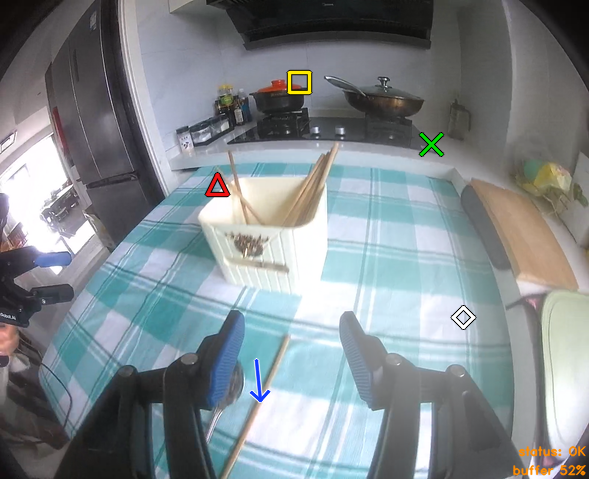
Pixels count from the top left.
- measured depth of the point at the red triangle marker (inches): 25
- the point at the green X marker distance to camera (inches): 24
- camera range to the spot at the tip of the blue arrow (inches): 9
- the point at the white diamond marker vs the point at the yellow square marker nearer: point at the white diamond marker
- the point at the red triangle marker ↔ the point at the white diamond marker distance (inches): 27
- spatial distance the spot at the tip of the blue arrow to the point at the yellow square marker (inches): 50
